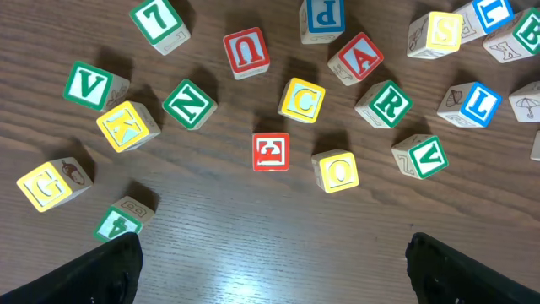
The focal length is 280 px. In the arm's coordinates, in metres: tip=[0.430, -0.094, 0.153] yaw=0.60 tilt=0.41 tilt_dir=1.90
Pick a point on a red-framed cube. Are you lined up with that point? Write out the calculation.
Red-framed cube: pixel (271, 143)
Where the gripper would land: (250, 177)
Gap right in the picture ≈ 0.015 m
Gap up in the picture ≈ 0.033 m
Picture right, in the arm's axes = (cos(yaw), sin(yaw)) = (cos(0.60), sin(0.60)) = (0.825, 0.565)
Picture up, in the arm's axes = (-sin(yaw), cos(yaw)) = (-0.565, 0.825)
Move = gap right × picture right + gap up × picture up = 0.015 × (0.825, 0.565) + 0.033 × (-0.565, 0.825) = (-0.006, 0.036) m
Goal = tip + move = (0.430, -0.094) + (-0.006, 0.036) = (0.424, -0.058) m
Distance to move = √((-0.006)² + 0.036²) = 0.036 m
Lined up (within 0.02 m)? 0.036 ≥ 0.02, so no
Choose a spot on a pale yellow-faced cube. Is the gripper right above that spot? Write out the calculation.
Pale yellow-faced cube: pixel (434, 41)
Where the gripper would land: (250, 177)
Gap right in the picture ≈ 0.150 m
Gap up in the picture ≈ 0.118 m
Picture right, in the arm's axes = (cos(yaw), sin(yaw)) = (cos(0.60), sin(0.60)) = (0.825, 0.565)
Picture up, in the arm's axes = (-sin(yaw), cos(yaw)) = (-0.565, 0.825)
Move = gap right × picture right + gap up × picture up = 0.150 × (0.825, 0.565) + 0.118 × (-0.565, 0.825) = (0.057, 0.182) m
Goal = tip + move = (0.430, -0.094) + (0.057, 0.182) = (0.487, 0.088) m
Distance to move = √(0.057² + 0.182²) = 0.191 m
Lined up (within 0.02 m)? 0.191 ≥ 0.02, so no
